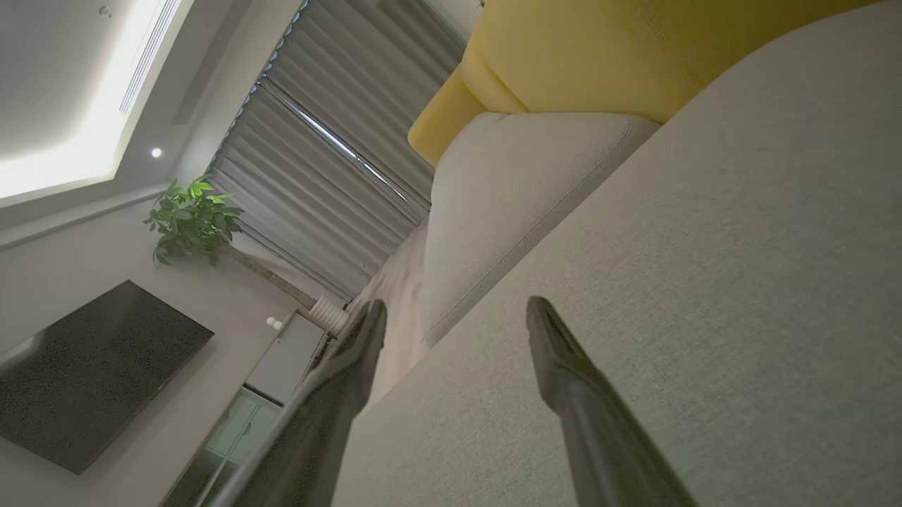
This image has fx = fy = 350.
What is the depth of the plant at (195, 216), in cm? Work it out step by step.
True size ≈ 78.5 cm
Opposite edges: (160, 263), (216, 191)
Size in pixels = √((216 − 160)² + (263 − 191)²) = 91 px
Depth = focal length × true size ÷ size in pixels = 350 × 78.5 ÷ 91 = 301.9 cm
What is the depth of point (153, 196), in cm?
324.6
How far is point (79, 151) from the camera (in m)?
2.453
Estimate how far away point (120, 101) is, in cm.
252.1
